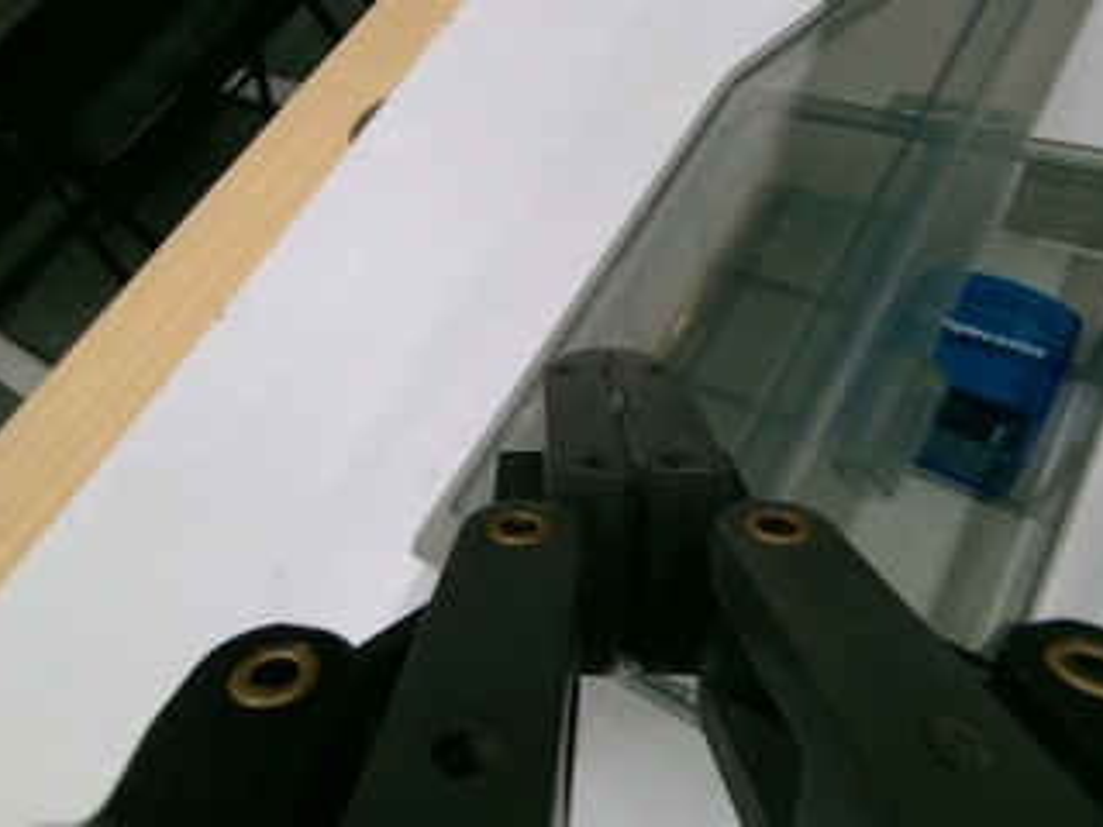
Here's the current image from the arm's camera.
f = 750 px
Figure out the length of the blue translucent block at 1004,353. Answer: 0.060 meters
